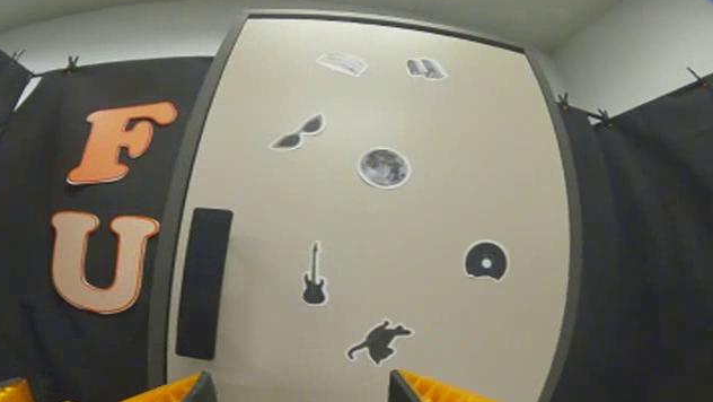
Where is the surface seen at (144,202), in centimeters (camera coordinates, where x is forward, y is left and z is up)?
(79.3, 53.4, 0.7)

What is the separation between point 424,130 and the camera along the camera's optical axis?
343 millimetres

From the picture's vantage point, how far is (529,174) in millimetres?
338

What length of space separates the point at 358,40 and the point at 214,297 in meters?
0.354

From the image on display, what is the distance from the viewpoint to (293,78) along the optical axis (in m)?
0.356

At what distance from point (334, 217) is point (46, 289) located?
89.4 cm

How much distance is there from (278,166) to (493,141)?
0.714 feet

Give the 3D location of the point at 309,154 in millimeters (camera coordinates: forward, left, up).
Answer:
(320, 41, 49)

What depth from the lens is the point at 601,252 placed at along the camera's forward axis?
102.5 cm

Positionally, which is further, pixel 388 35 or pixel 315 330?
pixel 388 35

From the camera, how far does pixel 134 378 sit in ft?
2.278

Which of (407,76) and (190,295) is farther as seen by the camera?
(407,76)

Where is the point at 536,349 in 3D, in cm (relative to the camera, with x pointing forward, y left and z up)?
(28.1, -17.8, -15.0)

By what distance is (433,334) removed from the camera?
0.275 metres

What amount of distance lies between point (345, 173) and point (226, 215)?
11.3 cm

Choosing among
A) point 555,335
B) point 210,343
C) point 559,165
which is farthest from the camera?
point 559,165

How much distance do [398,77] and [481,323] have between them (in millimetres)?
290

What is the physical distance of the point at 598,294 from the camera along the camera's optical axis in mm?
966

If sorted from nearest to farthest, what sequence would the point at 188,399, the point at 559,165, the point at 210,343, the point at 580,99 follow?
the point at 188,399, the point at 210,343, the point at 559,165, the point at 580,99

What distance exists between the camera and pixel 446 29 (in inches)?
16.53

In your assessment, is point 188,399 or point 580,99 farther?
point 580,99

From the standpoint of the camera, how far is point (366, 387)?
0.257 meters

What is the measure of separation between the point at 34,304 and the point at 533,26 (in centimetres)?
306.3
